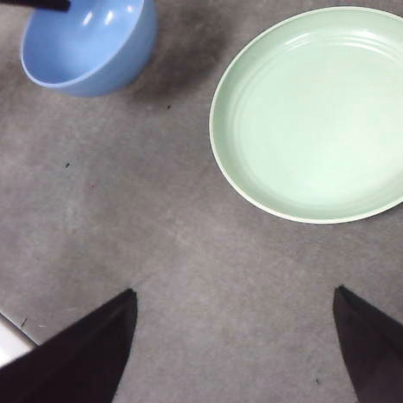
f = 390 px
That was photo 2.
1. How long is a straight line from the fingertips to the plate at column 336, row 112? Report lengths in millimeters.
261
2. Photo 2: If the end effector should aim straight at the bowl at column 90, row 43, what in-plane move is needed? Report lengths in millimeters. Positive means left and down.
[158, -84]
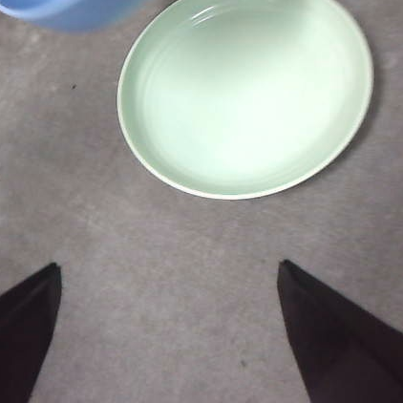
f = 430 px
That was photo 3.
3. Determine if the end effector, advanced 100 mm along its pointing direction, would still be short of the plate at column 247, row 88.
Yes
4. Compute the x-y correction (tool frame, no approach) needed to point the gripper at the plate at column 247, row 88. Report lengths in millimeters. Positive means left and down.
[-66, -7]
